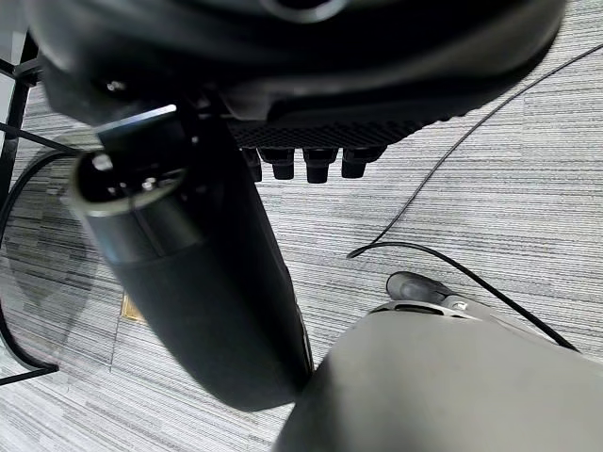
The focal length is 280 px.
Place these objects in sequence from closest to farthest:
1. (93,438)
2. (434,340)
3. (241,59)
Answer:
(241,59) → (434,340) → (93,438)

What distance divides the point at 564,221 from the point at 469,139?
229 mm

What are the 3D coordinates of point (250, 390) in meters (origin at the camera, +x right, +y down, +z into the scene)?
(-0.013, 0.040, 0.073)

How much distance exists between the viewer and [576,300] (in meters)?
0.500

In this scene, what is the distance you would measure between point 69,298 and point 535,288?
52.31 inches

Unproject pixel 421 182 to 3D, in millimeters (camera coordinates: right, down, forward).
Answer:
(261, -114, 611)

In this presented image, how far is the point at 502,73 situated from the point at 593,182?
0.672m

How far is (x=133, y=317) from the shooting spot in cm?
88.4

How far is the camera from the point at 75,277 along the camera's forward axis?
0.982 metres

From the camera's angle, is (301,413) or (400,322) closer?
(301,413)

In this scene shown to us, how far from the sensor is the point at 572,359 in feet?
0.355

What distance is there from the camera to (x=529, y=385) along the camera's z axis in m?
0.085

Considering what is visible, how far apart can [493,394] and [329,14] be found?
0.327 feet

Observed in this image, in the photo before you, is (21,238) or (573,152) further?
(21,238)

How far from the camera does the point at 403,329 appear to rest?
0.110 metres

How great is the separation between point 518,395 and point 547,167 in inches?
24.86

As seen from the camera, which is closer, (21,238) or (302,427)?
(302,427)

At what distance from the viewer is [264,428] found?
678 millimetres

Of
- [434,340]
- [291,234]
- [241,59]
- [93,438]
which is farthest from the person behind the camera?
[93,438]

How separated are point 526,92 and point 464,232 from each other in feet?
0.983

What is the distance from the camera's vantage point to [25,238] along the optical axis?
1.128m

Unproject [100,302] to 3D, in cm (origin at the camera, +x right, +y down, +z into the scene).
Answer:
(-65.0, 22.0, 92.7)

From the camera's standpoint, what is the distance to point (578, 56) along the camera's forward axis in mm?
528
